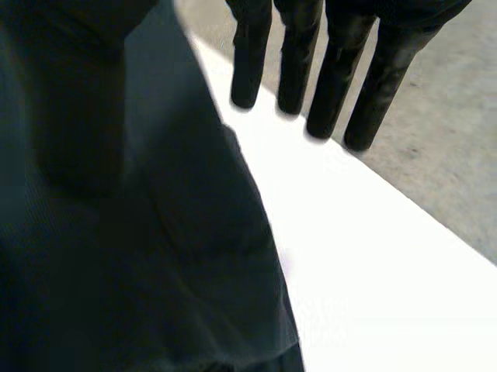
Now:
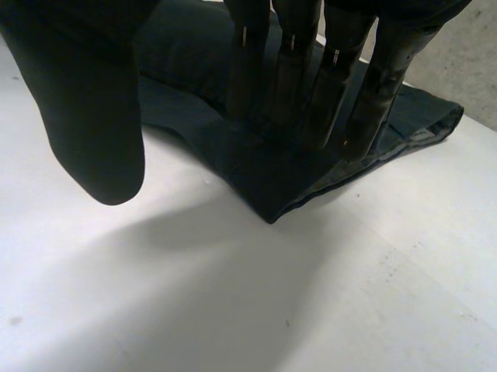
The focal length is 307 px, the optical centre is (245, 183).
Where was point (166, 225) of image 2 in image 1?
out of view
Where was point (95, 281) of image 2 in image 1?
out of view
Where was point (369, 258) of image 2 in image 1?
out of view
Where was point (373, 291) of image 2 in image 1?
out of view
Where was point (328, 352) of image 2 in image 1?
out of view
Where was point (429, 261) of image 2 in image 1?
out of view
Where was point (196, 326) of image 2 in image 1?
out of view
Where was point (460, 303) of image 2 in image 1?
out of view
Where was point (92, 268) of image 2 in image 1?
out of view
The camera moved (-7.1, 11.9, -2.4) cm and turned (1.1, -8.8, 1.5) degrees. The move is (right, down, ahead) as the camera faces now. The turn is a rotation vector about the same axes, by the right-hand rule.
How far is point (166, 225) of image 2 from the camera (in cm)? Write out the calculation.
Match in image 1: out of view, so can't triangulate
Estimated depth ≈ 15.2 cm
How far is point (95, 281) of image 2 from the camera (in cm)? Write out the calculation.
Match in image 1: out of view, so can't triangulate
Estimated depth ≈ 12.1 cm
